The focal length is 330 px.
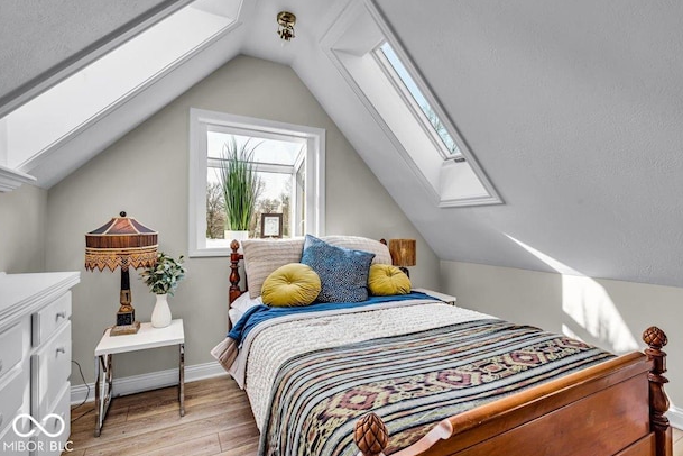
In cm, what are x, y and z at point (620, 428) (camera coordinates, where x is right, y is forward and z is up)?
(96, 114, -69)

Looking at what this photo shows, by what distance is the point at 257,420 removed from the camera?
1.59 metres

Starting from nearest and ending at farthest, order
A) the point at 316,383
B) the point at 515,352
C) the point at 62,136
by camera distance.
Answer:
the point at 316,383 → the point at 515,352 → the point at 62,136

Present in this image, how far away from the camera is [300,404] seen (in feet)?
3.57

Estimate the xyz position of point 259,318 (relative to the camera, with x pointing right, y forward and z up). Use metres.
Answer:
(-0.46, 1.90, -0.51)

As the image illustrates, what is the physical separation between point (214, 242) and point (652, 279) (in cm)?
316

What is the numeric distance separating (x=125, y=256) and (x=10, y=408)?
0.97 meters

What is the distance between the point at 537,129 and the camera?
6.03ft

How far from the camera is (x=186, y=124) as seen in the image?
260cm

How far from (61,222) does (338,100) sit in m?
2.23

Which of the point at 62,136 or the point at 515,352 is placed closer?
the point at 515,352

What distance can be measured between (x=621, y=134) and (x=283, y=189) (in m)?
2.43

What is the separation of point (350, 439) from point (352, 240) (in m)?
2.00

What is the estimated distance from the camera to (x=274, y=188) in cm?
307

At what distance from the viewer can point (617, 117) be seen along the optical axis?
5.00 ft

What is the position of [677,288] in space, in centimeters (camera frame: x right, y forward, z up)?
(211, 208, -38)

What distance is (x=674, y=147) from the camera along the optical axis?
57.7 inches

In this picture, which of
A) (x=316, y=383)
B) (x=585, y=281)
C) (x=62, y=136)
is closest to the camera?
(x=316, y=383)

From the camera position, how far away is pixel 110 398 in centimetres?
229

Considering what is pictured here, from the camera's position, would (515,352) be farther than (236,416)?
No

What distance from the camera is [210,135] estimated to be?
2.81 meters

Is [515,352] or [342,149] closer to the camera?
[515,352]

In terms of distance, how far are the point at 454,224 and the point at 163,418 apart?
2689 mm
